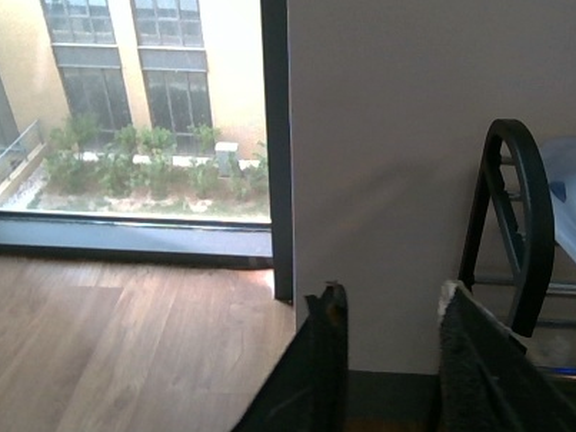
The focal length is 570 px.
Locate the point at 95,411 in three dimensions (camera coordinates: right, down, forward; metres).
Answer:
(-0.299, 0.303, 0.936)

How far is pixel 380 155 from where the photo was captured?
53.8cm

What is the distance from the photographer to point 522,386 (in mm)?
69

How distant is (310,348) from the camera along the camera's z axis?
0.079 m

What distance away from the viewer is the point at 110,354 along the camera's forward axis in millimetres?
1042

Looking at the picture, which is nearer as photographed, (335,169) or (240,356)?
(335,169)

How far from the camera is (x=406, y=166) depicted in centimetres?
54.1

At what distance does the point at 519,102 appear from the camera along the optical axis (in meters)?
0.489

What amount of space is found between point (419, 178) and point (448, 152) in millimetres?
39

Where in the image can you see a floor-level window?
(80, 15)

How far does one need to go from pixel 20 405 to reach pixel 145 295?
0.958ft

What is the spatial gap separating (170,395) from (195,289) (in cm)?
26.5

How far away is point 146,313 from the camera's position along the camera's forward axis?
1126mm

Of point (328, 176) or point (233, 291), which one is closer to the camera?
point (328, 176)

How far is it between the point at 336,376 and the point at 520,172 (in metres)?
0.365

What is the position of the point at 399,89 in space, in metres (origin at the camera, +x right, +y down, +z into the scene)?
(0.100, -0.113, 0.498)

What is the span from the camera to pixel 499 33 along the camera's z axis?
0.457 meters

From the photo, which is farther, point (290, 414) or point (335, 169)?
point (335, 169)
